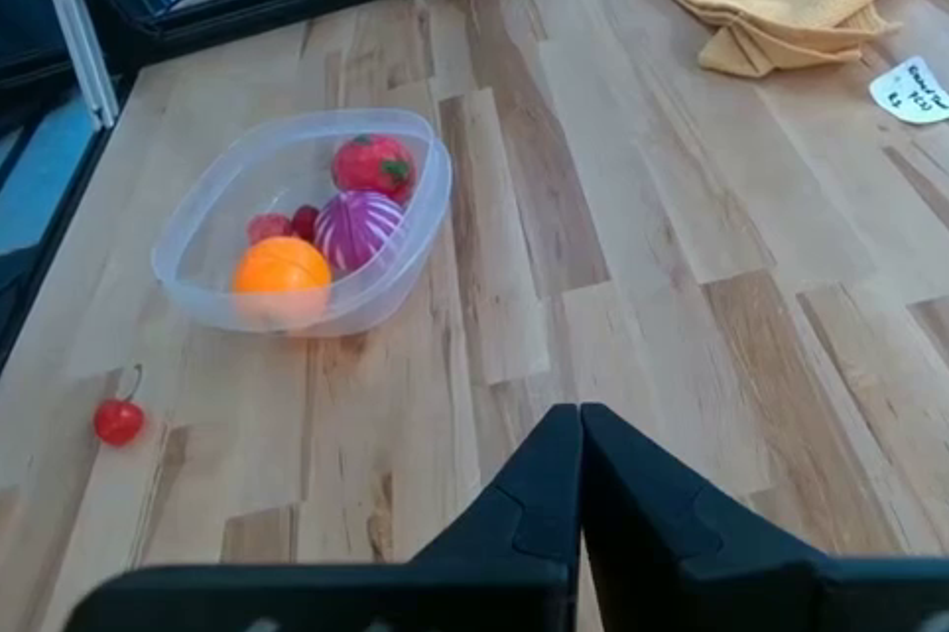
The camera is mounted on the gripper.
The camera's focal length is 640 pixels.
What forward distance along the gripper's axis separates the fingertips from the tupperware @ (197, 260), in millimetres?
About 307 mm.
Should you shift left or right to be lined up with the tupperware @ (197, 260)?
Left.
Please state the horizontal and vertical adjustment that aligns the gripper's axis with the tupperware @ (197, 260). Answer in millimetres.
225 mm left, 53 mm down.
